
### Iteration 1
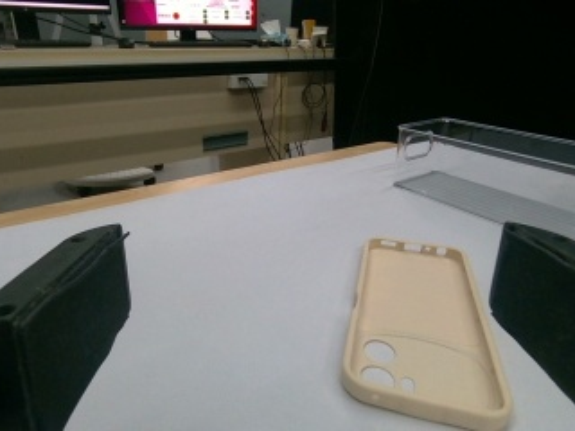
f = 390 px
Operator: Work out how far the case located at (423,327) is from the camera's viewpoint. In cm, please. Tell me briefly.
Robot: The depth of the case located at (423,327) is 25.1cm.
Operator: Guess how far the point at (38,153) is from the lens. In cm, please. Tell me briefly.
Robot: The point at (38,153) is at a depth of 124.6cm.

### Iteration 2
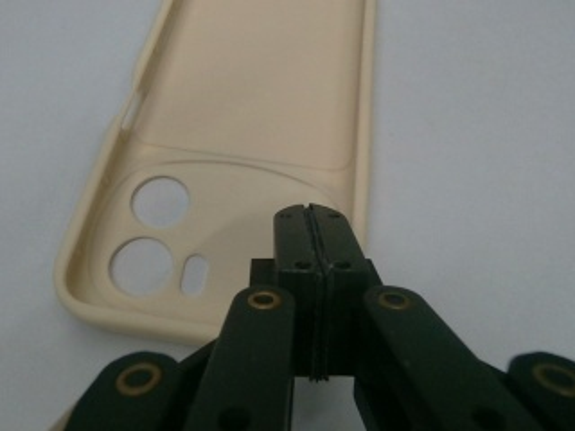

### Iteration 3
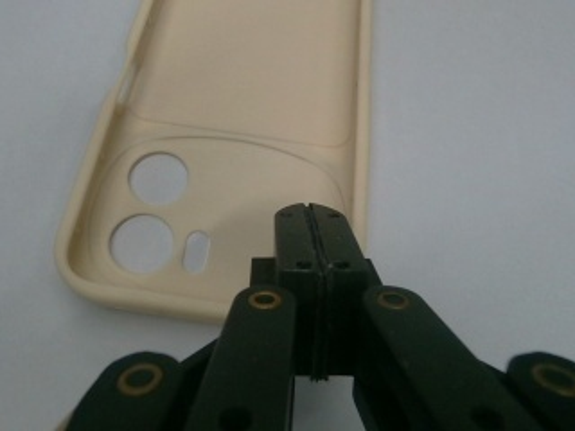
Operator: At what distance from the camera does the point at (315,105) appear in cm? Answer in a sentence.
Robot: The point at (315,105) has a depth from the camera of 12.5cm.

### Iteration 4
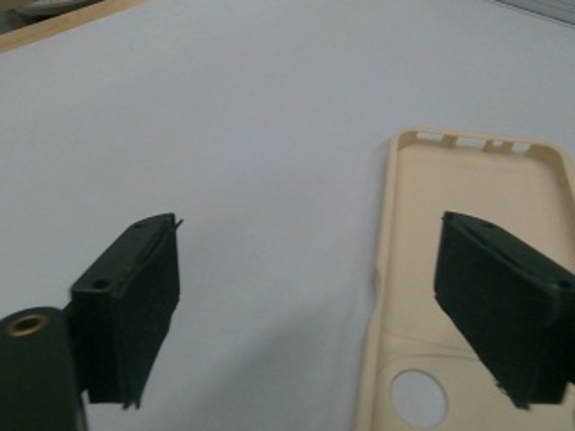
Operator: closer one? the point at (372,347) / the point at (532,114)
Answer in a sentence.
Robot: Out of the point at (372,347) and the point at (532,114), closest to the camera is the point at (372,347).
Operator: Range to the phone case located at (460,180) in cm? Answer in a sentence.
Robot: Looking through the camera, the phone case located at (460,180) is about 19.2cm away.
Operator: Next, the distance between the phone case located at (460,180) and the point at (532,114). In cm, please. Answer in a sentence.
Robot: The distance from the phone case located at (460,180) to the point at (532,114) is 7.3cm.
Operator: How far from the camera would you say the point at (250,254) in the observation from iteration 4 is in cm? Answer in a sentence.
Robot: The range from the camera to the point at (250,254) in the observation from iteration 4 is 16.8cm.
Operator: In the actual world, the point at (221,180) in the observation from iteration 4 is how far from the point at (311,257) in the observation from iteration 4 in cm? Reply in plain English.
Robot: Straight-line distance, the point at (221,180) in the observation from iteration 4 to the point at (311,257) in the observation from iteration 4: 6.4cm.
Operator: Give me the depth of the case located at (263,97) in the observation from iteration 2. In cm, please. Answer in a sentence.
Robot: Seen from the camera, the case located at (263,97) in the observation from iteration 2 lies at a depth of 14.2cm.
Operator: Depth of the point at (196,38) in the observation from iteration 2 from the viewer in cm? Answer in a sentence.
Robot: From where the picture was taken, the point at (196,38) in the observation from iteration 2 is about 15.3cm away.
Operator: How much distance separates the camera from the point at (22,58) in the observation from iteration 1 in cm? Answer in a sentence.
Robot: Judging by eye, the point at (22,58) in the observation from iteration 1 is 110.5cm from the camera.
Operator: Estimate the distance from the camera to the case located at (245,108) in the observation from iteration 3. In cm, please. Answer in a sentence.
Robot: The case located at (245,108) in the observation from iteration 3 appears at a camera distance of 12.0cm.
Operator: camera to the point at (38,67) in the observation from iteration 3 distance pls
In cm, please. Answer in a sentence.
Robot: The range from the camera to the point at (38,67) in the observation from iteration 3 is 12.9cm.
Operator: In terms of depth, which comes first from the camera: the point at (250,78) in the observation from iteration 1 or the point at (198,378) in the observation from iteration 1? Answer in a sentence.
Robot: Depth-wise, of the point at (250,78) in the observation from iteration 1 and the point at (198,378) in the observation from iteration 1, the nearer is the point at (198,378) in the observation from iteration 1.
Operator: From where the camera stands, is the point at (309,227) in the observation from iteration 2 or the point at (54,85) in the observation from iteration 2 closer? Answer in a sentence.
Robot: The nearer to the camera, of the point at (309,227) in the observation from iteration 2 and the point at (54,85) in the observation from iteration 2, is the point at (309,227) in the observation from iteration 2.
